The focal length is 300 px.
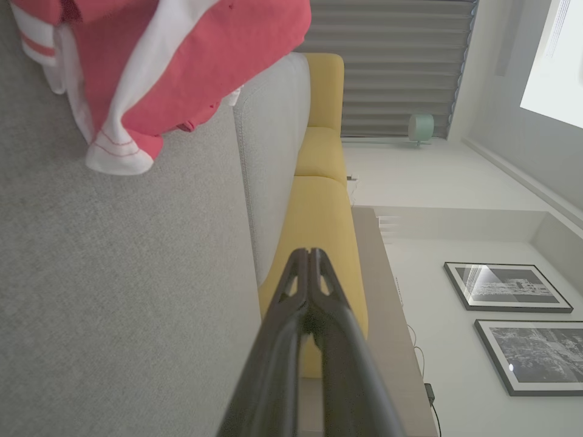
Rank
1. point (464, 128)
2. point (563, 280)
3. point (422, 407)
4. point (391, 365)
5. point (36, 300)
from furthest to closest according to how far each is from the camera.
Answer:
point (464, 128), point (563, 280), point (391, 365), point (422, 407), point (36, 300)

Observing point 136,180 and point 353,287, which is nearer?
point 136,180

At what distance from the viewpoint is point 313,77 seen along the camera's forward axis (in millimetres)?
2756

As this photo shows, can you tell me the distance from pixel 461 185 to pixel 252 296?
2.506m

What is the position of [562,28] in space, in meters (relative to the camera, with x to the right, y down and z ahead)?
(2.344, -1.660, 2.386)

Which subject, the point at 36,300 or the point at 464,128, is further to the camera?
the point at 464,128

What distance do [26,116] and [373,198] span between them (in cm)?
226.3

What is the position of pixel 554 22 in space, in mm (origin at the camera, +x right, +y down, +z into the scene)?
(2239, -1689, 2363)

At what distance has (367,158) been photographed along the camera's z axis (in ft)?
10.086

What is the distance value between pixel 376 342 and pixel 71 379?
3.771 ft

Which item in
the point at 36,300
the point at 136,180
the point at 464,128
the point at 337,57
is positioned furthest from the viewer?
the point at 464,128

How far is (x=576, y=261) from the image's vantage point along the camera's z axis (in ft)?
5.819

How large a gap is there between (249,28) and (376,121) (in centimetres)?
391.3

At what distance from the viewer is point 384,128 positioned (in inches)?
148.94

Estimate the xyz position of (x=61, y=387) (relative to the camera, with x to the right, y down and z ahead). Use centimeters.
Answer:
(-12.6, 9.2, 15.9)

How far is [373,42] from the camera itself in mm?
3344

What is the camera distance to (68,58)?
13.7 centimetres

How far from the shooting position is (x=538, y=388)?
1.176 metres

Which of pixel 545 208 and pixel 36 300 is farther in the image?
pixel 545 208

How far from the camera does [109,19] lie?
13.1 cm

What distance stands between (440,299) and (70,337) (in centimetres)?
187.5

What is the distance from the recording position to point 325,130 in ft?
9.082

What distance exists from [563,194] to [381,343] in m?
2.295
